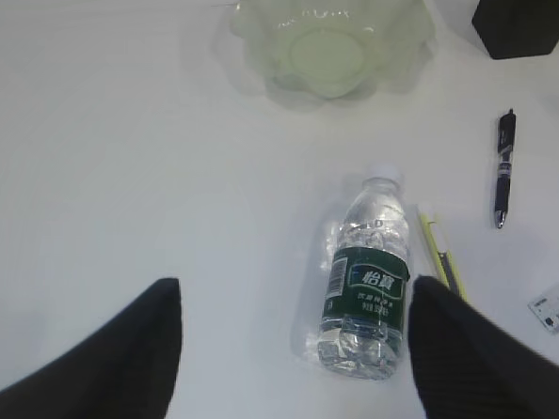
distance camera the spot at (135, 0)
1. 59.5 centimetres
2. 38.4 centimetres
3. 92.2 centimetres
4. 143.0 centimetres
1.

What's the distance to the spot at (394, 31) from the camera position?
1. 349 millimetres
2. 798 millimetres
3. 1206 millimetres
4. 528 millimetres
4.

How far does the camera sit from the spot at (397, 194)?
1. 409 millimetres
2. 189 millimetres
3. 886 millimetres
1.

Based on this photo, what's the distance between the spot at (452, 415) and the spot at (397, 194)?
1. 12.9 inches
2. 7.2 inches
1.

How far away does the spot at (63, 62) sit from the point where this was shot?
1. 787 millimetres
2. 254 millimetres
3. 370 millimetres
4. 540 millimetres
4.

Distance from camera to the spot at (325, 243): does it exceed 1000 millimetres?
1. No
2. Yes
1.

